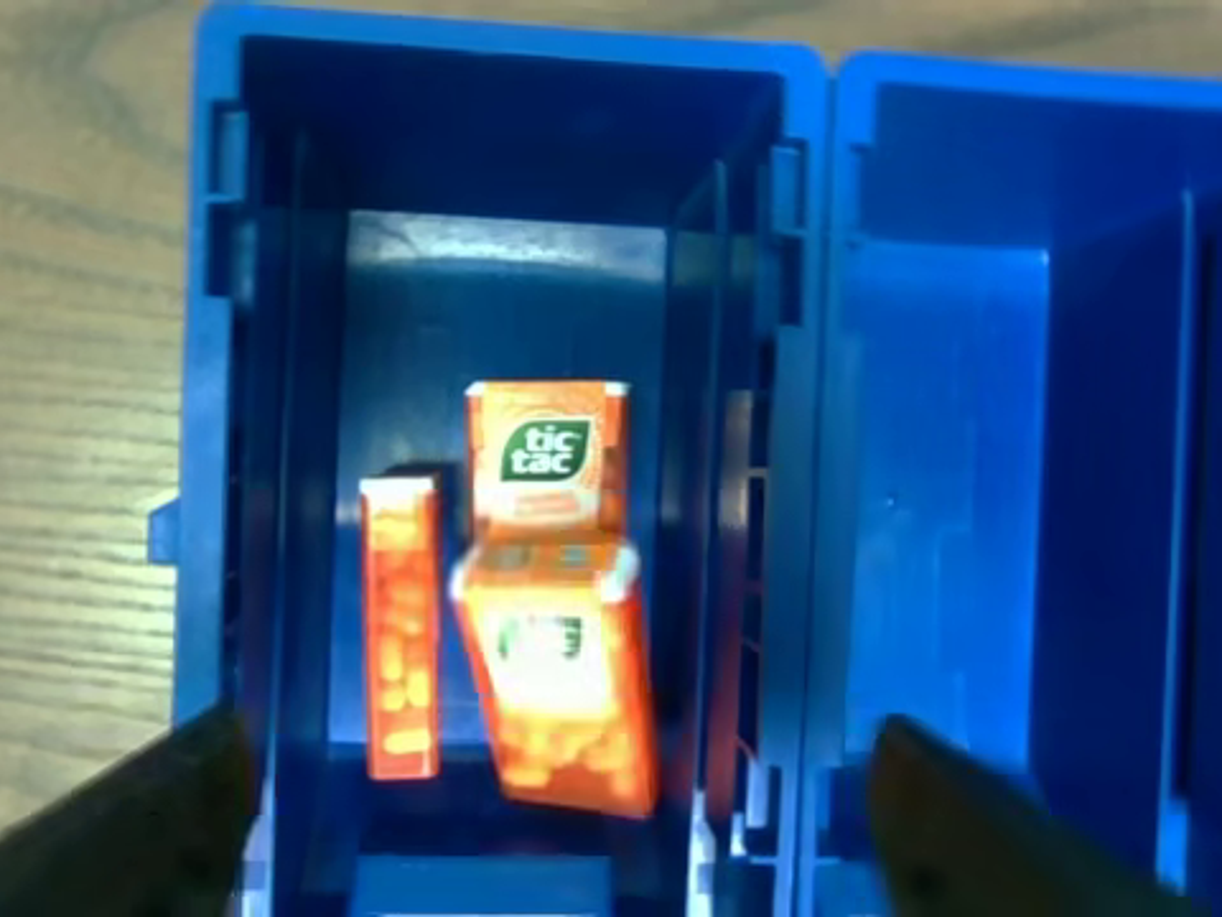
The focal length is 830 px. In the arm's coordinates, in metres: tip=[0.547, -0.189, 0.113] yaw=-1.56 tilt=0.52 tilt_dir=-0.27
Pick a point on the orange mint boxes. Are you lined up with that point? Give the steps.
Orange mint boxes: at (558, 727)
Going straight down, the gripper lands at: (509, 645)
Gap right in the image ≈ 0.011 m
Gap up in the image ≈ -0.019 m
Image right, in the arm's axes = (cos(yaw), sin(yaw)) = (cos(-1.56), sin(-1.56)) = (0.011, -1.000)
Image up, in the arm's axes = (-sin(yaw), cos(yaw)) = (1.000, 0.011)
Move = gap right × image right + gap up × image up = 0.011 × (0.011, -1.000) + (-0.019) × (1.000, 0.011) = (-0.019, -0.011) m
Target = tip + move = (0.547, -0.189) + (-0.019, -0.011) = (0.528, -0.200) m
Length of the move = √((-0.019)² + (-0.011)²) = 0.022 m
Lined up (within 0.02 m)? 0.022 ≥ 0.02, so no
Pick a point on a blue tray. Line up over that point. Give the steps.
Blue tray: at (507, 52)
Going straight down, the gripper lands at: (509, 645)
Gap right in the image ≈ -0.005 m
Gap up in the image ≈ 0.100 m
Image right, in the arm's axes = (cos(yaw), sin(yaw)) = (cos(-1.56), sin(-1.56)) = (0.011, -1.000)
Image up, in the arm's axes = (-sin(yaw), cos(yaw)) = (1.000, 0.011)
Move = gap right × image right + gap up × image up = -0.005 × (0.011, -1.000) + 0.100 × (1.000, 0.011) = (0.100, 0.006) m
Target = tip + move = (0.547, -0.189) + (0.100, 0.006) = (0.647, -0.183) m
Length of the move = √(0.100² + 0.006²) = 0.100 m
Lined up before the move (within 0.02 m)? 0.100 ≥ 0.02, so no
